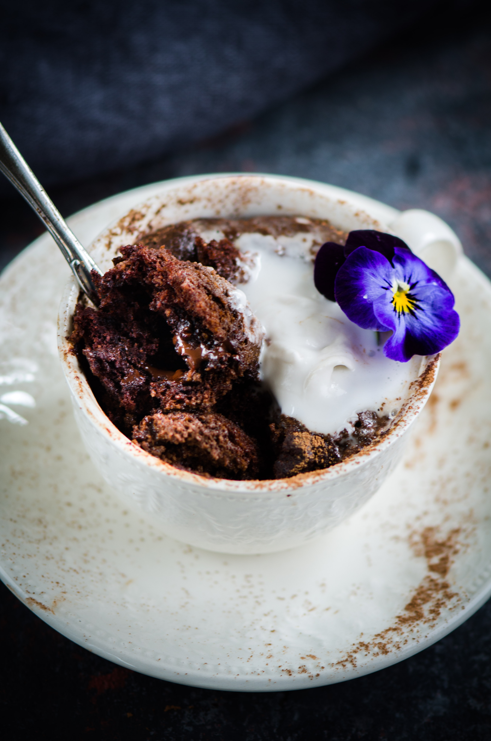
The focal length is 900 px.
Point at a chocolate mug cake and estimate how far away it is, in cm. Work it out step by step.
Position in the image: (236, 352)
Endpoints: (81, 299), (393, 414)
Size in the image = √((393 - 81)² + (414 - 299)²) = 333 px
Physical size ≈ 7.8 cm
Distance = focal length · physical size / size in the image = 900 · 7.8 / 333 = 21.1 cm
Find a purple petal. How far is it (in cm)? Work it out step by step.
Position in the image: (420, 322)
Endpoints: (383, 347), (453, 299)
Size in the image = √((453 - 383)² + (347 - 299)²) = 85 px
Physical size ≈ 2.0 cm
Distance = focal length · physical size / size in the image = 900 · 2.0 / 85 = 21.2 cm
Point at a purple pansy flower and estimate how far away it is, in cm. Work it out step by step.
Position in the image: (388, 293)
Endpoints: (325, 244), (452, 340)
Size in the image = √((452 - 325)² + (340 - 244)²) = 159 px
Physical size ≈ 3.9 cm
Distance = focal length · physical size / size in the image = 900 · 3.9 / 159 = 22.1 cm
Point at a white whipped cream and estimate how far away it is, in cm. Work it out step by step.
Position in the image: (315, 343)
Endpoints: (242, 235), (383, 414)
Size in the image = √((383 - 242)² + (414 - 235)²) = 228 px
Physical size ≈ 5.5 cm
Distance = focal length · physical size / size in the image = 900 · 5.5 / 228 = 21.7 cm
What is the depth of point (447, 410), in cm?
25.2
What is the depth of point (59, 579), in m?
0.213
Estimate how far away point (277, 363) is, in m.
0.213
